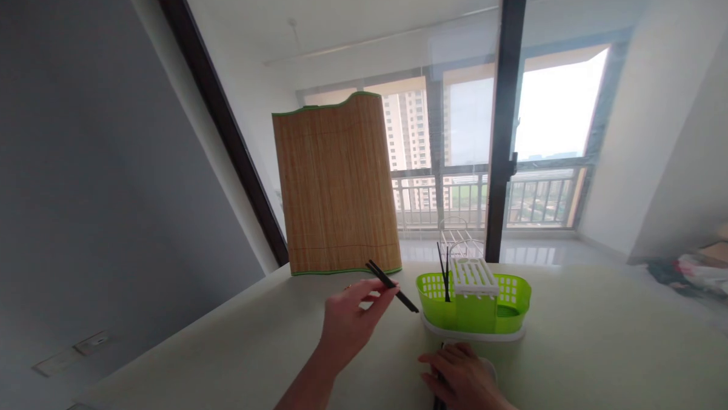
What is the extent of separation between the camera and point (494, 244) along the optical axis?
0.734m

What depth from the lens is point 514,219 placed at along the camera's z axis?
2335 millimetres

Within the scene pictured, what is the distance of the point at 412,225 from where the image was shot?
9.532 ft

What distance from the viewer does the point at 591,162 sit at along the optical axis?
0.560 m

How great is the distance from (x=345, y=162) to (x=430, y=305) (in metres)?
0.641

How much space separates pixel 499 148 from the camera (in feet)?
1.994

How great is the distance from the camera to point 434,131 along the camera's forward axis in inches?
68.51

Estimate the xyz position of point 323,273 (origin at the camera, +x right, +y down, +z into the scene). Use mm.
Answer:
(-161, 370, 798)

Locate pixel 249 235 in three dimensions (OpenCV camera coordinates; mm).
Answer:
(-594, 219, 1132)

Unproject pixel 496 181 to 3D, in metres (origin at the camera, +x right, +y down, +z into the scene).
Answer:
(0.487, -0.116, 0.638)

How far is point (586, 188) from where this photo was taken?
1.723m

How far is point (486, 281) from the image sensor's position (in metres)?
0.310

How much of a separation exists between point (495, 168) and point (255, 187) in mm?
1107

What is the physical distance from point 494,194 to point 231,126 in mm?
1169

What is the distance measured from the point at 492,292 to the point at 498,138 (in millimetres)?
638

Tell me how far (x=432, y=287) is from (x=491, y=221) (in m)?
0.464

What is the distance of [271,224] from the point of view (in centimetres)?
114.2

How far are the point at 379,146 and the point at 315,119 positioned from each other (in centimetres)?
29.1
